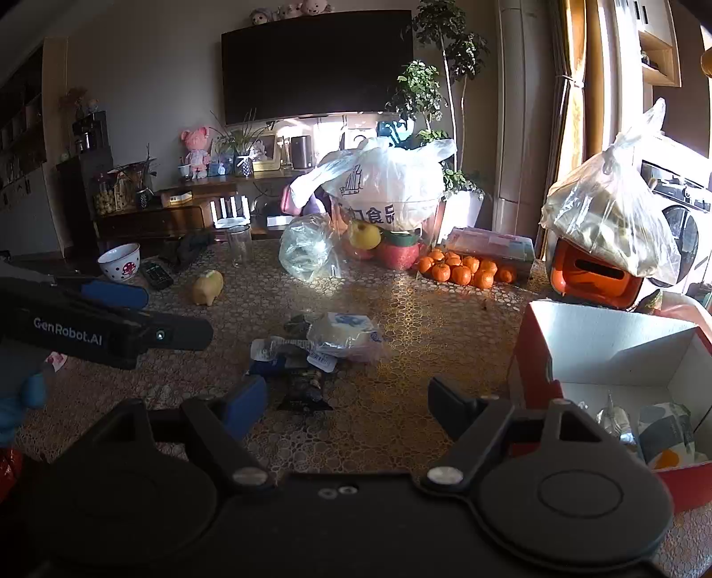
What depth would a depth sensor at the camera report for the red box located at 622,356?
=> 30.4 centimetres.
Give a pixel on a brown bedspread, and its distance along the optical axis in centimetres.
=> Brown bedspread not visible.
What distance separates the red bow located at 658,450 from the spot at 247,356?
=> No red bow visible.
